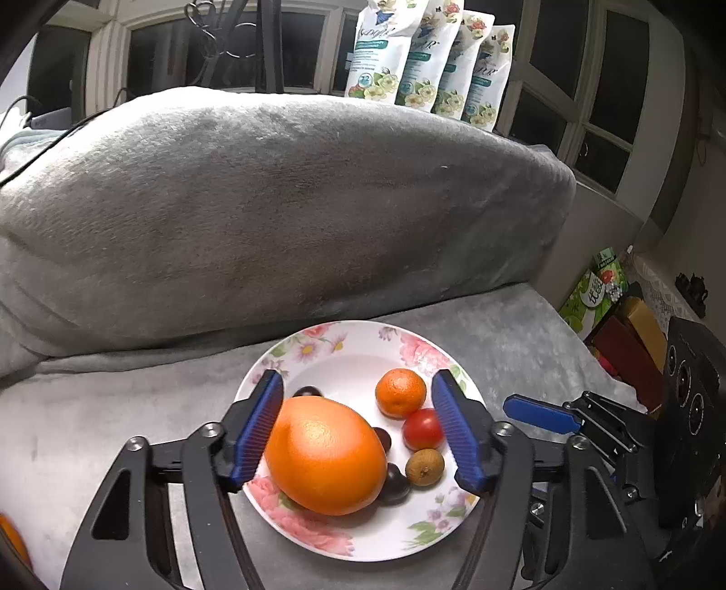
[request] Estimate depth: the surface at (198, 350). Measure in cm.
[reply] 21 cm
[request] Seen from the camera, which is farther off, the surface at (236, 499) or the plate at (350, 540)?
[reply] the surface at (236, 499)
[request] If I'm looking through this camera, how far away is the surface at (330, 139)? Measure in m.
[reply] 0.15 m
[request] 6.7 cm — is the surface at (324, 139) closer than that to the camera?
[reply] nope
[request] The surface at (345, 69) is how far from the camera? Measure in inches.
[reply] 26 in
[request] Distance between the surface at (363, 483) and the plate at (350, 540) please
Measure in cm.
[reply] 4 cm
